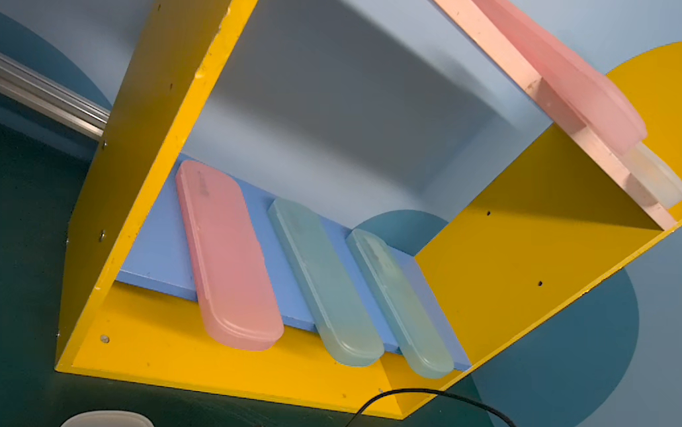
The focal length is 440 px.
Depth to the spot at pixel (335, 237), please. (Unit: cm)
58.9 centimeters
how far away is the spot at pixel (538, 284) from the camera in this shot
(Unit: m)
0.600 meters
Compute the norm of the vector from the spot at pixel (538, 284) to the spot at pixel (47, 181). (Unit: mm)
628 millimeters
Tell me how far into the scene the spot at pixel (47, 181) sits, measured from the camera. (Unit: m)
0.514 meters
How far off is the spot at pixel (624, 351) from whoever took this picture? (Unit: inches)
32.2 inches
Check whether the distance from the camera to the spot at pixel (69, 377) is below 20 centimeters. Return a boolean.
false
